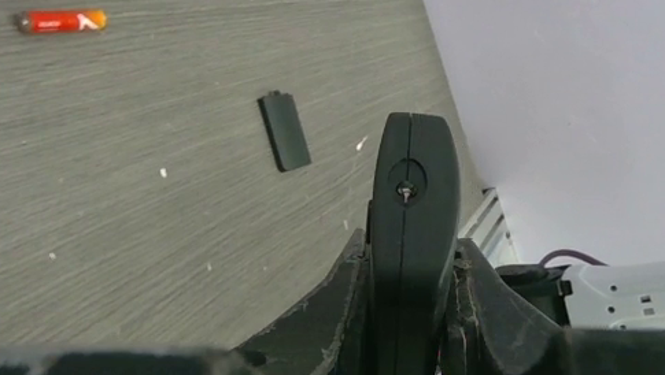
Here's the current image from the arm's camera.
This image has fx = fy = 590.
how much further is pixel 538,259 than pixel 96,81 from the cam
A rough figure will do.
The gap is 52 cm.
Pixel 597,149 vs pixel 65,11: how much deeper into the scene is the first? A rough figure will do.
Roughly 44 cm.
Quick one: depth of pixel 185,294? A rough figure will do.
Pixel 185,294 sits about 35 cm away.
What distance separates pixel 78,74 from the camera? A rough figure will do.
I'd say 32 cm.
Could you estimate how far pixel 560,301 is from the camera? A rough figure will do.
The camera is 49 cm from pixel 560,301.
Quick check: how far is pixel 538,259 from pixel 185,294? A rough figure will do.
Roughly 63 cm.
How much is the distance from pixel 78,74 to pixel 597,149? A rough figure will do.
Around 65 cm, point to point.
